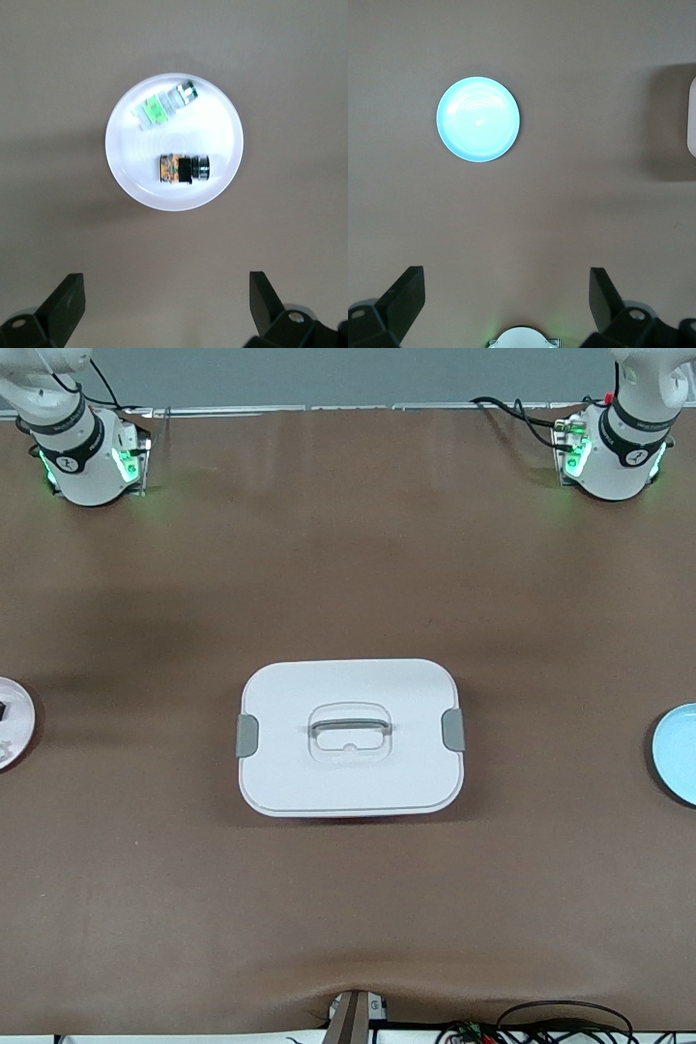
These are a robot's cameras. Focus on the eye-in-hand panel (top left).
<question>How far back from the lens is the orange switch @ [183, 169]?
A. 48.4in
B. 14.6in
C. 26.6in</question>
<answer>B. 14.6in</answer>
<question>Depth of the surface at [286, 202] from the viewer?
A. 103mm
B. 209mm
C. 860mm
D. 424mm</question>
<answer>D. 424mm</answer>
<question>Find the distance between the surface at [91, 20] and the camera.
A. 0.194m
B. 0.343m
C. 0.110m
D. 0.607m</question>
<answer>B. 0.343m</answer>
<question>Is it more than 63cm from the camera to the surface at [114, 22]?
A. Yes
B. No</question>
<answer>B. No</answer>
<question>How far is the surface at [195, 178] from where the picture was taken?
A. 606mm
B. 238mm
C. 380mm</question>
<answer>C. 380mm</answer>
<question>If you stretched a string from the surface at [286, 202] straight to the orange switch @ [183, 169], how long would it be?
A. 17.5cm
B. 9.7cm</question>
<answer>A. 17.5cm</answer>
